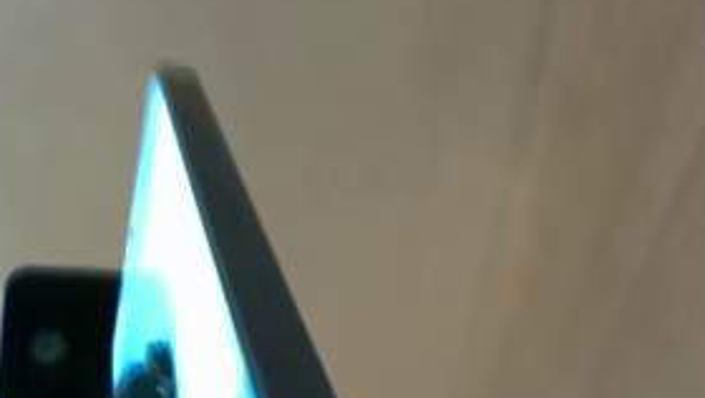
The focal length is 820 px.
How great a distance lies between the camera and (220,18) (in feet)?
1.569

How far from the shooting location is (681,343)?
0.440 meters

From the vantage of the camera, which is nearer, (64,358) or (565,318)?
(64,358)

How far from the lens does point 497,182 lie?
0.642m

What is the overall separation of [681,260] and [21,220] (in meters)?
0.414

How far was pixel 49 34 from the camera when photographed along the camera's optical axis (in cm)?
45.8

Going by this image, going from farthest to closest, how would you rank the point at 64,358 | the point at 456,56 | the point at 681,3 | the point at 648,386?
the point at 456,56 → the point at 648,386 → the point at 681,3 → the point at 64,358

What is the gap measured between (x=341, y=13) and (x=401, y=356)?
410 millimetres

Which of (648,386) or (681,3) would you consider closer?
(681,3)

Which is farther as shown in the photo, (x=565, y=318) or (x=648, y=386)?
(x=565, y=318)

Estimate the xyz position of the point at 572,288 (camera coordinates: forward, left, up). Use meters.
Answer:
(0.561, -0.153, -0.062)

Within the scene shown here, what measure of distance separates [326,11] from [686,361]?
0.286 meters

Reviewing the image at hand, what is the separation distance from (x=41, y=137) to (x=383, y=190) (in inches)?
9.55

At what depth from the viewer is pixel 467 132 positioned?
59.4cm

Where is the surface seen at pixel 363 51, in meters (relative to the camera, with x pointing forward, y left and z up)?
(0.520, -0.008, 0.091)

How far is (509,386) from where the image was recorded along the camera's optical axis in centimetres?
73.4

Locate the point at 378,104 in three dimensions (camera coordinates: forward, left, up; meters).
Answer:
(0.556, -0.018, 0.062)

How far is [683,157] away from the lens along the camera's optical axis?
408 mm

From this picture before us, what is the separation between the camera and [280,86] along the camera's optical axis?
52.5 cm

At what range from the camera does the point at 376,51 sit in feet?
1.715

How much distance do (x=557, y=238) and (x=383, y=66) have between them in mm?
172

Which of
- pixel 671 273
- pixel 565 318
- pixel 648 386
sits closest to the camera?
pixel 671 273

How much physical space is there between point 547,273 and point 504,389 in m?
0.195
